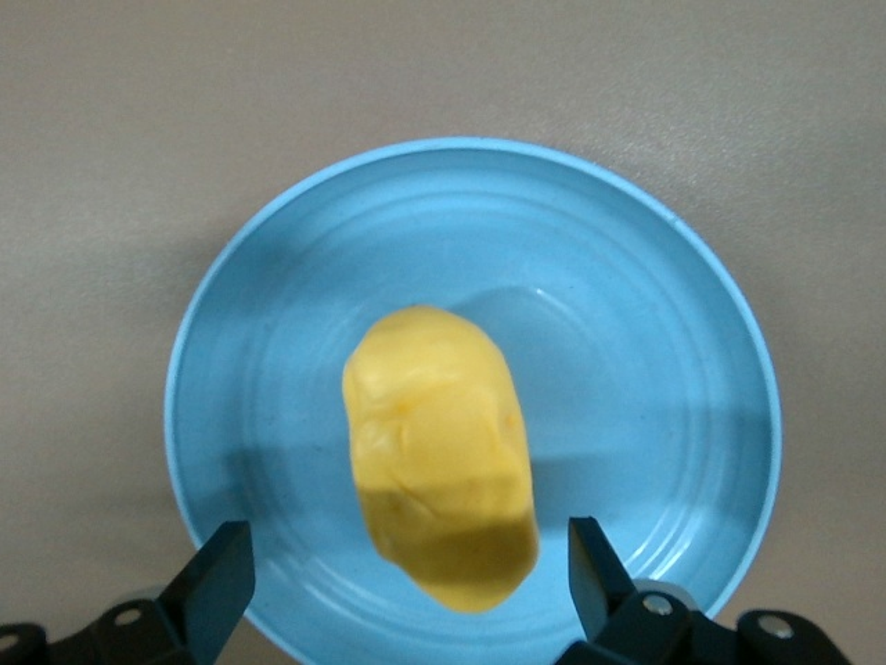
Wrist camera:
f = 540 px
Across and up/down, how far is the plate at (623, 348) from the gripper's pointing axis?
right by 7cm, up by 5cm
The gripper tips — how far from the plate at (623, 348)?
9cm
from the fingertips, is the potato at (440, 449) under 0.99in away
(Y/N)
N
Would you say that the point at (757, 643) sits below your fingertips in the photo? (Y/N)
Y
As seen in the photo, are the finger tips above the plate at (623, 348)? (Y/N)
N
